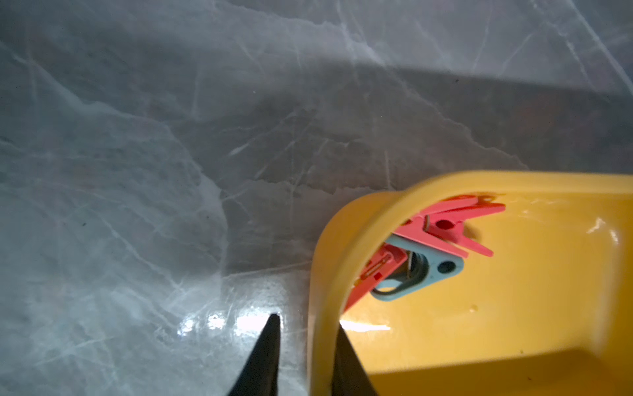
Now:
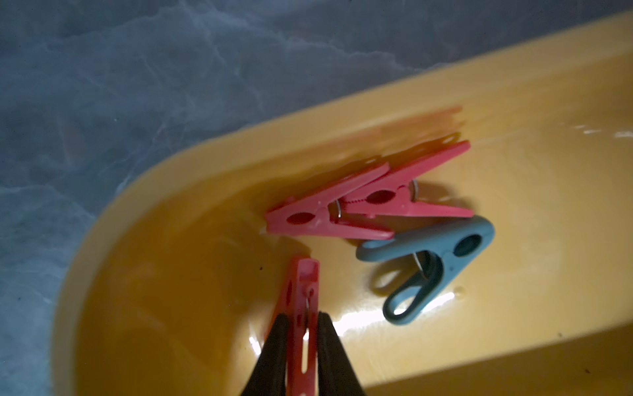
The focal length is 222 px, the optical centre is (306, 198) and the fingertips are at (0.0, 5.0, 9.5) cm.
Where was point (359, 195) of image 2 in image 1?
[433, 217]
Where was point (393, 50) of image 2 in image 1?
[470, 127]
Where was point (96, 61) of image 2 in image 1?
[255, 37]
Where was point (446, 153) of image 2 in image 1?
[489, 211]
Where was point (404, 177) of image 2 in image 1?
[461, 216]
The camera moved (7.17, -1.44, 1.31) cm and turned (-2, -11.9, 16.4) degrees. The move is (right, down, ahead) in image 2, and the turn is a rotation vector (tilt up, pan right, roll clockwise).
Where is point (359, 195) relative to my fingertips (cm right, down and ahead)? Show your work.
In image 1: (433, 217)
Lens distortion: small
Corrected for the turn = (433, 217) rotated by (2, 11.9, -16.4) degrees = (502, 162)
Disparity in x = 502 - 359 = 143 px
Pixels from centre = 502 - 306 = 196 px
Depth = (focal length * move right - pixels from centre * move ahead) / disparity = (222 * 7.17 - 196 * 1.31) / 143 = (1591.74 - 256.76) / 143 = 1334.98 / 143 = 9.3 cm
Right of the camera = (x - centre x) * depth / focal length = (359 - 306) * 9.3 / 222 = 2.2 cm
Down from the camera = (y - centre y) * depth / focal length = (195 - 198) * 9.3 / 222 = -0.1 cm
From the fingertips = (right, down, depth) - fingertips = (2.2, -0.1, 9.3) - (0.0, 5.0, 9.5) = (2.2, -5.1, -0.2) cm
Between the fingers? no
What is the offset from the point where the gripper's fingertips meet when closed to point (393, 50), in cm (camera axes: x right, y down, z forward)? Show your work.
In image 1: (470, 127)
Lens distortion: small
Corrected for the turn = (470, 127) rotated by (2, 11.9, -16.4) degrees = (522, 43)
Disparity in x = 522 - 393 = 129 px
Pixels from centre = 522 - 306 = 216 px
Depth = (focal length * move right - pixels from centre * move ahead) / disparity = (222 * 7.17 - 216 * 1.31) / 129 = (1591.74 - 282.96) / 129 = 1308.78 / 129 = 10.1 cm
Right of the camera ~ 4.0 cm
Down from the camera ~ -6.3 cm
From the fingertips = (right, down, depth) - fingertips = (4.0, -6.3, 10.1) - (0.0, 5.0, 9.5) = (4.0, -11.3, 0.6) cm
Between the fingers? no
